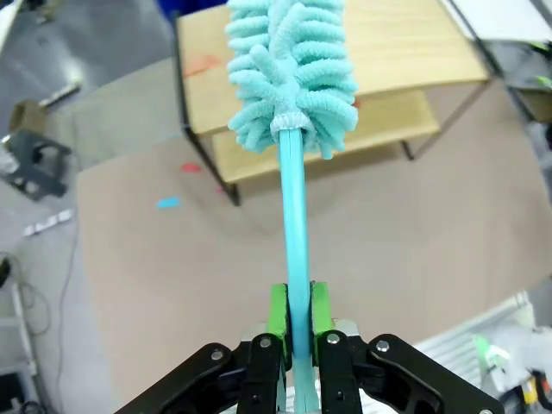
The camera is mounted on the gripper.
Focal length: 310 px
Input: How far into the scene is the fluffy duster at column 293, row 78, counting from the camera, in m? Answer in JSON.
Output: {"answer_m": 0.13}
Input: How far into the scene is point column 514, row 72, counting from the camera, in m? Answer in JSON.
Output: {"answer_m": 1.68}
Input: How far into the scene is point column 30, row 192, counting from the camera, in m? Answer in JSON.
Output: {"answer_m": 1.55}
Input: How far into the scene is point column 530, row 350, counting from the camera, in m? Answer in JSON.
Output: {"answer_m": 0.54}
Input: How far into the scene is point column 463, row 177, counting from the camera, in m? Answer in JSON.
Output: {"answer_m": 0.66}
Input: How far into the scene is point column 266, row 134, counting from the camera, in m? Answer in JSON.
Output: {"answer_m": 0.15}
